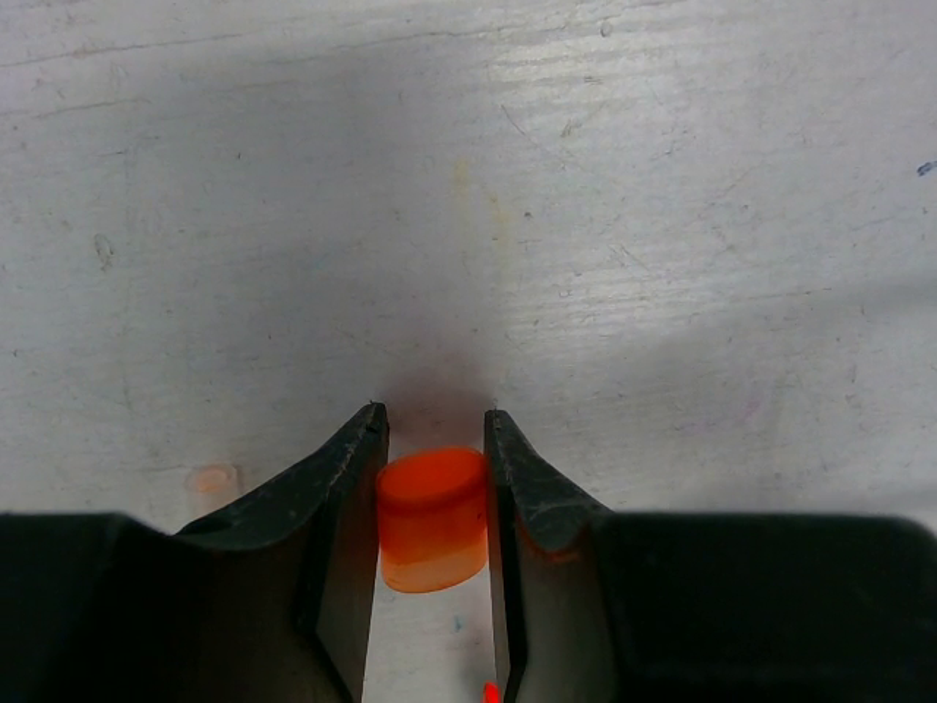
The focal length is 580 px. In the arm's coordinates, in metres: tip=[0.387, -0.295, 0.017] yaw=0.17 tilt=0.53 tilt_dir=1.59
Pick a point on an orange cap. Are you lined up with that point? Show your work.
Orange cap: at (431, 491)
Going straight down, the gripper lands at: (436, 415)
Gap right in the picture ≈ -0.003 m
Gap up in the picture ≈ -0.010 m
Picture right, in the arm's axes = (cos(yaw), sin(yaw)) = (cos(0.17), sin(0.17)) = (0.986, 0.169)
Picture up, in the arm's axes = (-sin(yaw), cos(yaw)) = (-0.169, 0.986)
Move = gap right × picture right + gap up × picture up = -0.003 × (0.986, 0.169) + (-0.010) × (-0.169, 0.986) = (-0.001, -0.010) m
Target = tip + move = (0.387, -0.295) + (-0.001, -0.010) = (0.386, -0.305) m
Distance to move = √((-0.001)² + (-0.010)²) = 0.010 m
Lined up (within 0.02 m)? 0.010 < 0.02, so yes
